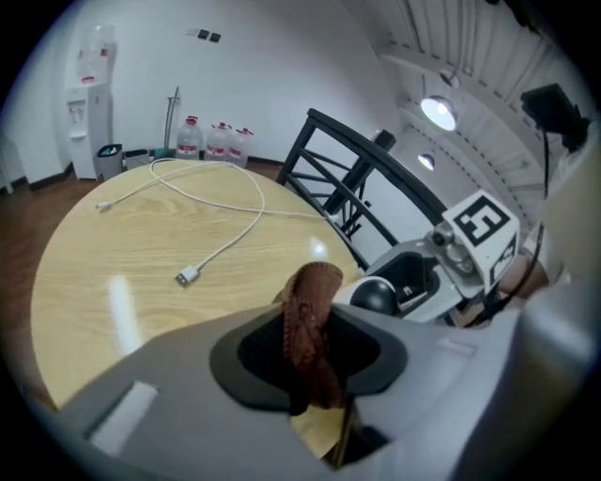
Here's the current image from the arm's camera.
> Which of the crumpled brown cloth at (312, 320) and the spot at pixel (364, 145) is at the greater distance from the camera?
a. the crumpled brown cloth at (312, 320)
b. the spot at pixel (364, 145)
b. the spot at pixel (364, 145)
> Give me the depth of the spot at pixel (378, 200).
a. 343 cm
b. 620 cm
a. 343 cm
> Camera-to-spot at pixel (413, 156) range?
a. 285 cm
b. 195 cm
a. 285 cm
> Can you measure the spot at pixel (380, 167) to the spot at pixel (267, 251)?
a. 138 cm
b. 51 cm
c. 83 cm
b. 51 cm
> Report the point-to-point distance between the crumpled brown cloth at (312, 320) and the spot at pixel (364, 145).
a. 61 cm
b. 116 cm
a. 61 cm
